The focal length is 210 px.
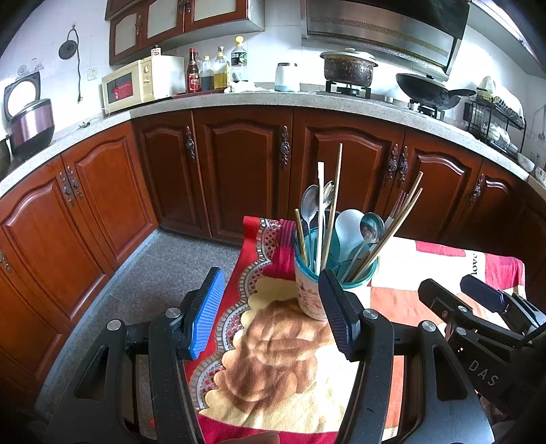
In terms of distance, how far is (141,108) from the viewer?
729 millimetres

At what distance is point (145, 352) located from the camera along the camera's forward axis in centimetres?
6.2

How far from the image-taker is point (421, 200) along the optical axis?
67.8 cm

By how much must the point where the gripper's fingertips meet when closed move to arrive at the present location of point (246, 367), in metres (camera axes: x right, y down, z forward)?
(-0.033, 0.167, 0.114)

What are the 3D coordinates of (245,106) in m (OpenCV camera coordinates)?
(-0.088, -0.412, 0.660)

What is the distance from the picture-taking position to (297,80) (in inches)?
28.21

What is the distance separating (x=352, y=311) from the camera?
77 mm

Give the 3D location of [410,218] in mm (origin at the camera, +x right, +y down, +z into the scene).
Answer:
(585, -23, 737)

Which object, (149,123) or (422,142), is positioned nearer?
(422,142)

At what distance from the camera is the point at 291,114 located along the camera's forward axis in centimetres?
64.1

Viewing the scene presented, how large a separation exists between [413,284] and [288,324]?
0.261 metres

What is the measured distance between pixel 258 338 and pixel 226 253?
87.0 centimetres

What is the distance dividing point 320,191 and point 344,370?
0.260 m

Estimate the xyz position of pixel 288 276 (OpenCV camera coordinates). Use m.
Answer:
(0.034, 0.098, 0.387)

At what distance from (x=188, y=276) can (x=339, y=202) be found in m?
0.799

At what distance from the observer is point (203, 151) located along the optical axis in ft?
2.658

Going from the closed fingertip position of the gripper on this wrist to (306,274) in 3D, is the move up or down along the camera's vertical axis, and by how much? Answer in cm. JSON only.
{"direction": "down", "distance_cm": 2.5}

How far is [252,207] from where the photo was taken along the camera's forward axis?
3.024 ft

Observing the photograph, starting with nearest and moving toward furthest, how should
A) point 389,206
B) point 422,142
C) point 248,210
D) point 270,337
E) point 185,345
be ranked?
point 185,345 < point 270,337 < point 422,142 < point 389,206 < point 248,210

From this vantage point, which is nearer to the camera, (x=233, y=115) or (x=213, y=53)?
(x=233, y=115)

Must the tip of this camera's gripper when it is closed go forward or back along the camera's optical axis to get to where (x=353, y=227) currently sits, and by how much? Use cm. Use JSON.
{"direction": "forward", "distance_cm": 15.7}

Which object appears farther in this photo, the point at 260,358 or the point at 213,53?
the point at 213,53

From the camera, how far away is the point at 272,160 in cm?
76.6

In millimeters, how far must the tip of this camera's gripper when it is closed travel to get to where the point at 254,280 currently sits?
258

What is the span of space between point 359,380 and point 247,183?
2.773 ft

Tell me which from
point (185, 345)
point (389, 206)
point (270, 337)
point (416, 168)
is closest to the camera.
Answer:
point (185, 345)

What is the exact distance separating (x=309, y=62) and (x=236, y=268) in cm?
115.7
